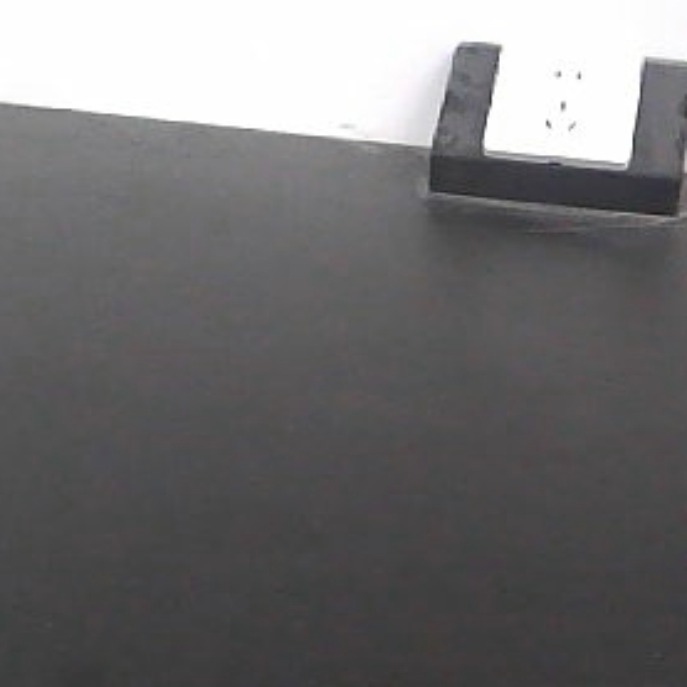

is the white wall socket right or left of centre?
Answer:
Right.
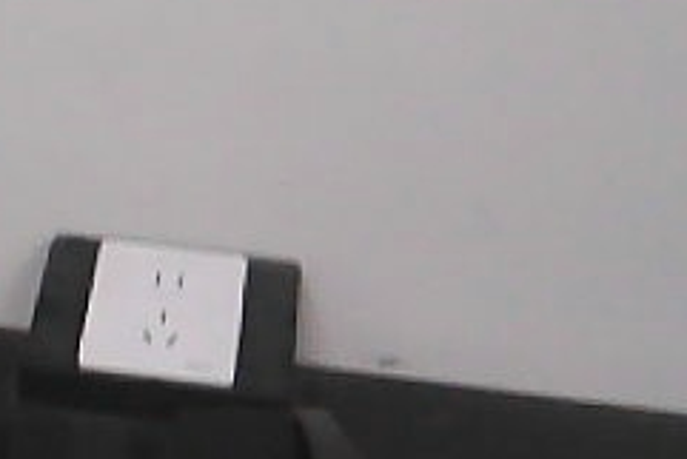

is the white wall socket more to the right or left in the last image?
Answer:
Left.
